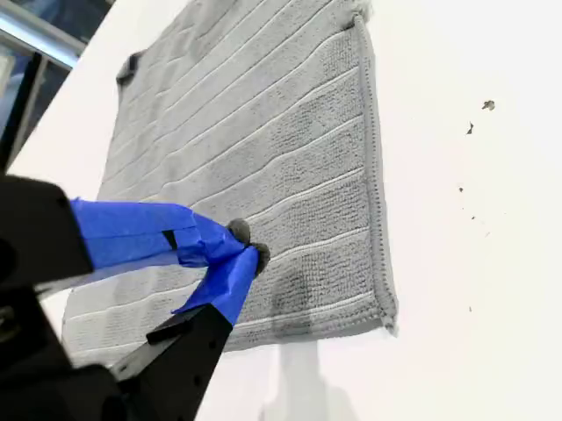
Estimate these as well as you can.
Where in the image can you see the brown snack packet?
no brown snack packet in this image
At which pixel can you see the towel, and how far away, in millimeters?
(246, 132), 233 mm
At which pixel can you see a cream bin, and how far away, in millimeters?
can't see any cream bin
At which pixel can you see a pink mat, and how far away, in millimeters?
not found
